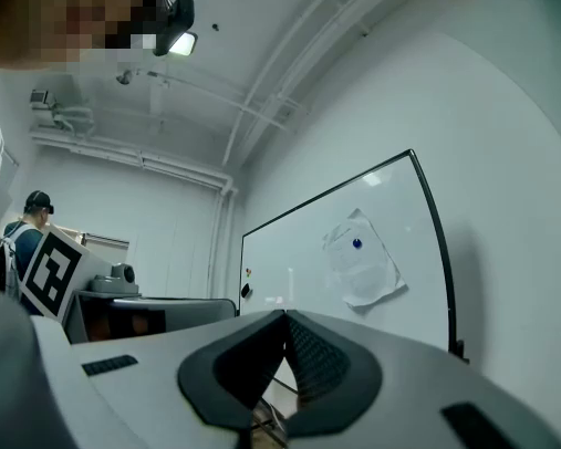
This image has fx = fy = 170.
<question>From the viewpoint of this shot, is the paper at (363, 260) under 0.2 m away? (Y/N)</question>
<answer>N</answer>
<question>Please give distance of the spot at (204, 166) from the paper at (363, 260). Round it. Answer in a sentence.</question>
<answer>I get 2.4 m.</answer>
<question>How far back from the lens is the spot at (227, 110)? Round it. Tell me briefly.</question>
<answer>Roughly 2.1 m from the viewpoint.</answer>
<question>For this image, determine the depth of the spot at (287, 125). Round it. Answer in a sentence.</question>
<answer>I'd estimate 2.1 m.</answer>
<question>Along the camera's viewing axis, how much farther is the spot at (149, 138) than the spot at (335, 290)? Round it. Tell me briefly.</question>
<answer>Around 1.5 m, I think.</answer>
<question>Compute the depth of the spot at (172, 191) in camera coordinates. Round it. Tell me briefly.</question>
<answer>2.2 m.</answer>
<question>How far off is the spot at (149, 138) from the spot at (172, 191)? Round it. Tell me briefly.</question>
<answer>approx 0.9 m</answer>
<question>How much distance separates the camera from the spot at (204, 166)? Round it. Answer in a sentence.</question>
<answer>It's roughly 2.2 m from the lens.</answer>
